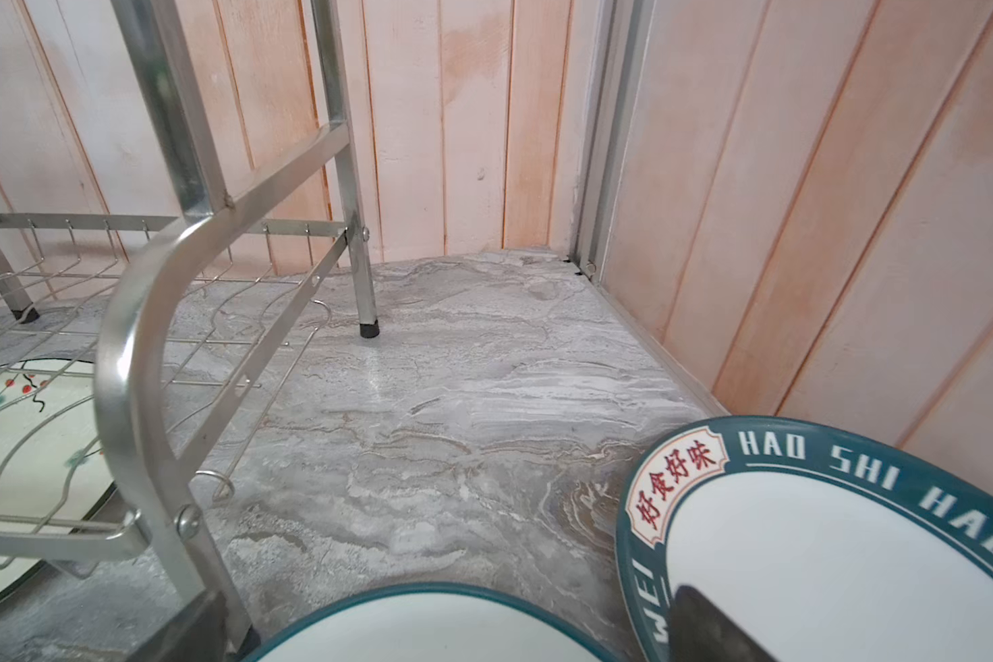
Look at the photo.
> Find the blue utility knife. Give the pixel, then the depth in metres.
blue utility knife not found
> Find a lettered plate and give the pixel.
x=880, y=590
